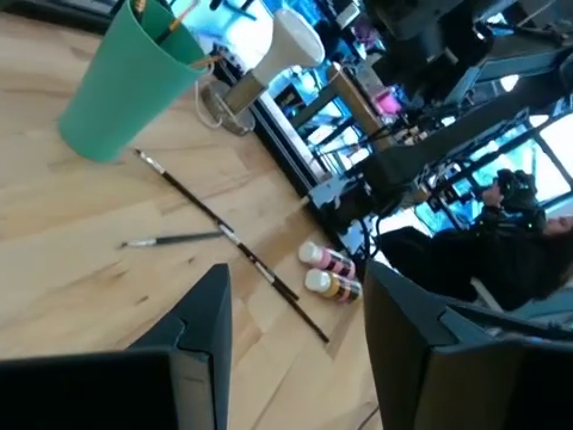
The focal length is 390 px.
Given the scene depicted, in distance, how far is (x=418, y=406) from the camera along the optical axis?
0.216 ft

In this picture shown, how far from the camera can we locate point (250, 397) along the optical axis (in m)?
0.335

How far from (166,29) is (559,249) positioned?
7.057ft

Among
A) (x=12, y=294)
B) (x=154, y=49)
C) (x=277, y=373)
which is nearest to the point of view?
(x=12, y=294)

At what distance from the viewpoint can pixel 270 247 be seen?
0.497m

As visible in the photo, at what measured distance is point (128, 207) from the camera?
0.345m

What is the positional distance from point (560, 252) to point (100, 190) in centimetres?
217.6

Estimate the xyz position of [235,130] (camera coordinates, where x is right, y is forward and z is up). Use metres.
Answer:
(-0.080, 0.598, 0.131)

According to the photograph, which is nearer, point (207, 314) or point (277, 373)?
point (207, 314)

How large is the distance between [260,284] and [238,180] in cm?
16.0

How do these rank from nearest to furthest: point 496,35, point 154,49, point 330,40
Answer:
point 154,49 → point 496,35 → point 330,40

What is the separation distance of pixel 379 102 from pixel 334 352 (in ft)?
6.082

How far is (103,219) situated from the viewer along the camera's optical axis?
31.5cm

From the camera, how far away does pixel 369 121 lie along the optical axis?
72.44 inches

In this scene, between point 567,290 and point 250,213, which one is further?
point 567,290

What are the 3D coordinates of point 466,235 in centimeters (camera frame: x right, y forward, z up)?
(93.5, 208.8, -11.0)

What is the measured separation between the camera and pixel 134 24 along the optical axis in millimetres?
267

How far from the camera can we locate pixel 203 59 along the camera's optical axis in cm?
33.0

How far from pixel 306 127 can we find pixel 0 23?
2485mm

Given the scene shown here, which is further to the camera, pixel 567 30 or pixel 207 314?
pixel 567 30

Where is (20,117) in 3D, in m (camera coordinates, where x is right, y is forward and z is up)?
(-0.221, 0.304, 0.081)

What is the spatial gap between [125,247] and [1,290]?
0.103 m

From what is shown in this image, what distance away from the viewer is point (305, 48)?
0.524 metres
